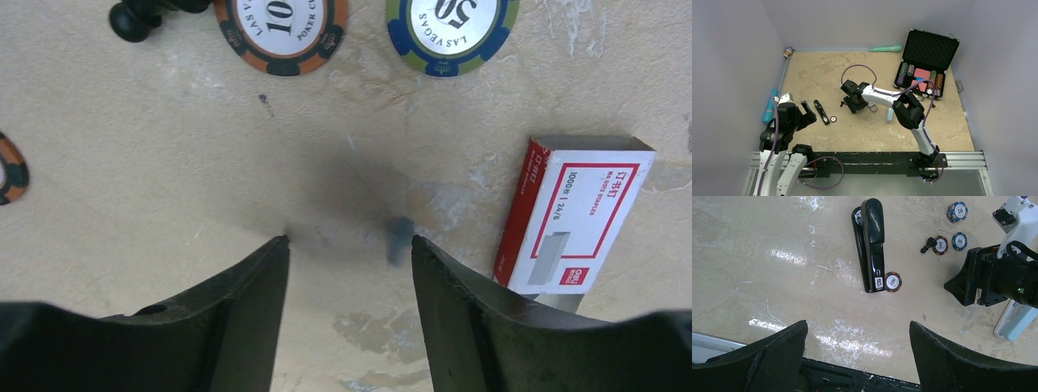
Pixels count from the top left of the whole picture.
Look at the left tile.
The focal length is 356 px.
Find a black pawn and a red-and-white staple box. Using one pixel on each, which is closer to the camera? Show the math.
Black pawn: at (134, 17), depth ≈ 10.0 cm
Red-and-white staple box: at (583, 216), depth ≈ 13.2 cm
Depths: 10.0 < 13.2
Answer: black pawn
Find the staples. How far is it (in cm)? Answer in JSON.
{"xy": [399, 241], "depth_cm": 15.6}
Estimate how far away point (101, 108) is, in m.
0.123
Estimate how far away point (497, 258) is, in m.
0.160
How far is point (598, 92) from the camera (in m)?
0.122
